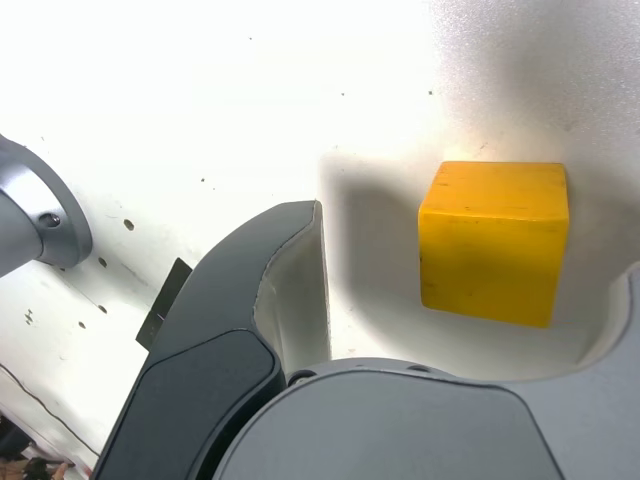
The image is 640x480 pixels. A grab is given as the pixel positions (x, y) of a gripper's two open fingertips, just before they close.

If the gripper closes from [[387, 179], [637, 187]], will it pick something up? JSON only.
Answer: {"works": true}

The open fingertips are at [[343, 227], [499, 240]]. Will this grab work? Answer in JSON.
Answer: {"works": false, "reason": "finger_hits_object"}

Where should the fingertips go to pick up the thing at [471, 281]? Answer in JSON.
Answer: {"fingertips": [[407, 215], [595, 230]]}

